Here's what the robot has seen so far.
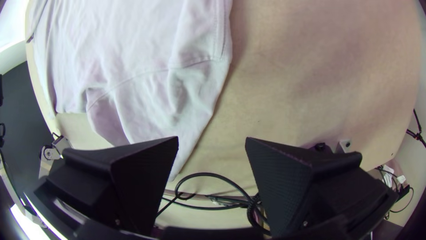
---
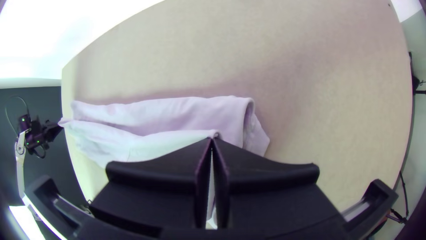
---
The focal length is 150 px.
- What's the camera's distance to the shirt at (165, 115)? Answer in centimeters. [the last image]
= 19.4
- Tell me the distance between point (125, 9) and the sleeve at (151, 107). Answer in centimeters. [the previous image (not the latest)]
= 11.6
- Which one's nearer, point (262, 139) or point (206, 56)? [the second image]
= point (262, 139)
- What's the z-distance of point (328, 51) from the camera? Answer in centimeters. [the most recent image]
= 14.3
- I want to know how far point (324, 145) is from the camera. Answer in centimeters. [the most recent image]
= 15.2
